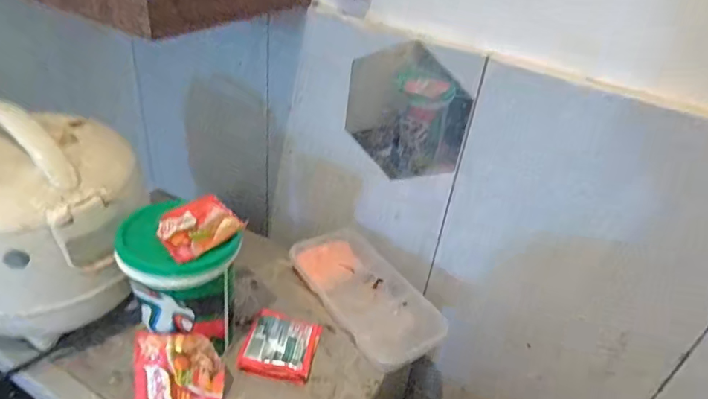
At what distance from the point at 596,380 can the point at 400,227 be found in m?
0.312

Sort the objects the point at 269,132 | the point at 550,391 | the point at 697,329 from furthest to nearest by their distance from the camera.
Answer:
1. the point at 269,132
2. the point at 550,391
3. the point at 697,329

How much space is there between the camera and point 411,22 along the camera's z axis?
2.181 ft

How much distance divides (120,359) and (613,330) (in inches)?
21.93

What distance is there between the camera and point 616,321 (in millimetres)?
553

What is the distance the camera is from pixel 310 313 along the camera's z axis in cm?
60.6

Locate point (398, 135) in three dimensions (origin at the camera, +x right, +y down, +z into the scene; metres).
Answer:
(0.078, -0.114, 0.853)

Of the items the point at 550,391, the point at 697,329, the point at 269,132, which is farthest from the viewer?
the point at 269,132

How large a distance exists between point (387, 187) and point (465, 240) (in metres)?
0.124

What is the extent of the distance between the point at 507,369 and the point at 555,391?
0.065 metres

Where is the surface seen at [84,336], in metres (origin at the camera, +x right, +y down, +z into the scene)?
(-0.291, 0.147, 0.510)

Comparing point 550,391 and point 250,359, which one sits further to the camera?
point 550,391

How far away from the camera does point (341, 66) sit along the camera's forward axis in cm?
60.5

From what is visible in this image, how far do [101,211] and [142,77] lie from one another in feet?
1.550

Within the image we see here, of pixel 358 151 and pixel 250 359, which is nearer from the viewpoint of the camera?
pixel 250 359

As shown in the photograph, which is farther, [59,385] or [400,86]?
[400,86]

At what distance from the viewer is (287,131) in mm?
715

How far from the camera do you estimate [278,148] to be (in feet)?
2.442

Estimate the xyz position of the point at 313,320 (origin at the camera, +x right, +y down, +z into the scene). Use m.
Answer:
(-0.051, 0.152, 0.596)

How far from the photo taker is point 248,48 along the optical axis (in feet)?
2.252

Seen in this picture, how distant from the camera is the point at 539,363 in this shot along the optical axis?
2.094 ft

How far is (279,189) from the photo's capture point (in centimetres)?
78.0

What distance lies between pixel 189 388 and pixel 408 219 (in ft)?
1.118
